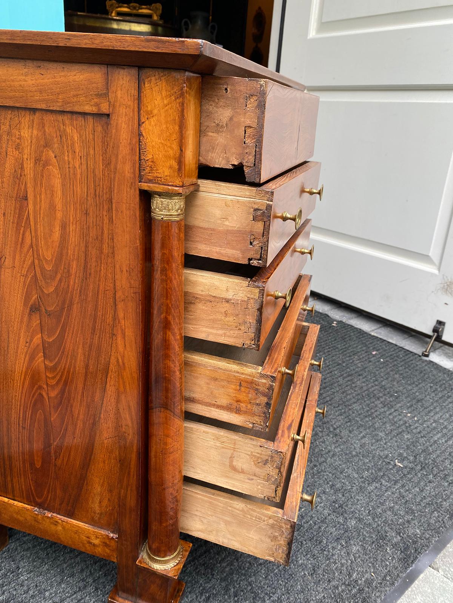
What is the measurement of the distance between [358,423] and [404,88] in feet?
3.33

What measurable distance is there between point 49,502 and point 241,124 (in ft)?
1.89

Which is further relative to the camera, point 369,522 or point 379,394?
point 379,394

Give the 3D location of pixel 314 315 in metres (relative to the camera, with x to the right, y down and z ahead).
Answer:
(0.32, 0.05, 1.71)

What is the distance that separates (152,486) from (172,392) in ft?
0.46

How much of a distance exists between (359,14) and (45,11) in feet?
3.94

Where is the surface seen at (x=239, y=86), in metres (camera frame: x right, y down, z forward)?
(0.01, -0.22, 0.48)

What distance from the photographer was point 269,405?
23.1 inches

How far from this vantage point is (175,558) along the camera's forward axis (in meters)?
0.64

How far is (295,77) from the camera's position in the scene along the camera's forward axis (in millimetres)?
1703

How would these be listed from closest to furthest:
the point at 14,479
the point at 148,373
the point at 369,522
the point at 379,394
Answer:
1. the point at 148,373
2. the point at 14,479
3. the point at 369,522
4. the point at 379,394

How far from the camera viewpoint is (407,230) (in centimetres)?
151

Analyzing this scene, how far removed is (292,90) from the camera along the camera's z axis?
2.13 feet

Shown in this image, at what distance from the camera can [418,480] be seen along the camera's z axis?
974 millimetres

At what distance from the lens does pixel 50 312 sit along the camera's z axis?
0.57 m

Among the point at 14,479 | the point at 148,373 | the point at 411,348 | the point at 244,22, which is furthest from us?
the point at 244,22

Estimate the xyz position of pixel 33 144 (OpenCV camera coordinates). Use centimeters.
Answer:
(-21, -17, 51)

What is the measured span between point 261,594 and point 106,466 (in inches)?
13.0

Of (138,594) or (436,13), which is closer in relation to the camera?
(138,594)

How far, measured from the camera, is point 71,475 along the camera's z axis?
0.64m

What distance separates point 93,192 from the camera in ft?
1.65

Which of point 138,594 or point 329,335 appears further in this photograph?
point 329,335

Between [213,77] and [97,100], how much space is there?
0.12 meters
